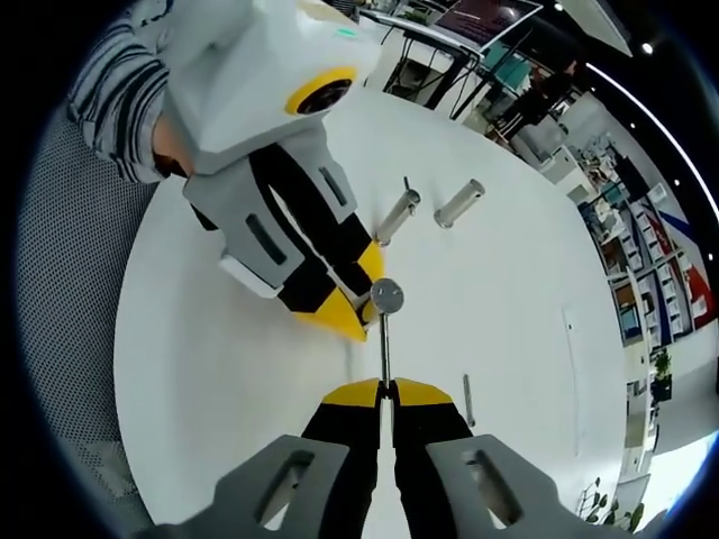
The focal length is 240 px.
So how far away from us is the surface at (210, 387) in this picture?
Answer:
approximately 11.7 cm
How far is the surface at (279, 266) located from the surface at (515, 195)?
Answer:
approximately 45.9 cm
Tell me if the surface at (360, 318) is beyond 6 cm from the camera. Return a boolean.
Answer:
true
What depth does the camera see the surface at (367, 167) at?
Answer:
approximately 25.3 cm
